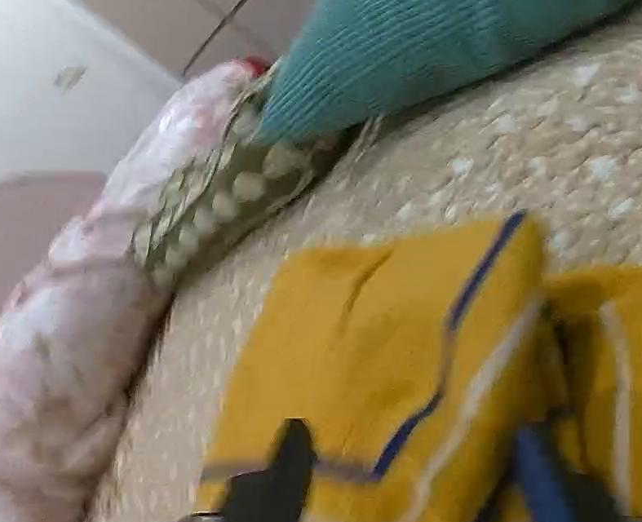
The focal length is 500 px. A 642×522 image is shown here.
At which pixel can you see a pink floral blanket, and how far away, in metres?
(46, 342), 0.659 metres

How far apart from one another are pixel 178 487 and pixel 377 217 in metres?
0.300

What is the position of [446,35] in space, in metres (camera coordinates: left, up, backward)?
(-0.077, 0.150, -0.300)

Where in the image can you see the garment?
(421, 359)

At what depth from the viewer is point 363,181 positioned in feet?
1.358

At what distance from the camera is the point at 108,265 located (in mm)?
726

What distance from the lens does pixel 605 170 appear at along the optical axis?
0.208m

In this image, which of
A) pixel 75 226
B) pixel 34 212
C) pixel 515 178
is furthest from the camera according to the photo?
pixel 34 212

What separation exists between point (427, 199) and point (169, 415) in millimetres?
386

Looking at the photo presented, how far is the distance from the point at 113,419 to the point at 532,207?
680 mm

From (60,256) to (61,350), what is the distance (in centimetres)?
15.8

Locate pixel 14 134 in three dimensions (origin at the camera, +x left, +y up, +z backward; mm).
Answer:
(1212, 498, -1647)

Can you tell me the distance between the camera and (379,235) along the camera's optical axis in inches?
13.94

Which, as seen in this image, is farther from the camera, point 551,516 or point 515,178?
point 515,178

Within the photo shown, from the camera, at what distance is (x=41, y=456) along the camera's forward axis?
1.966 feet

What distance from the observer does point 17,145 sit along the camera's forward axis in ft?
5.390

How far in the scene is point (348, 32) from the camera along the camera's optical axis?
336 millimetres

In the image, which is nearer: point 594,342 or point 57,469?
point 594,342

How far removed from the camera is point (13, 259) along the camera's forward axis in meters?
1.478
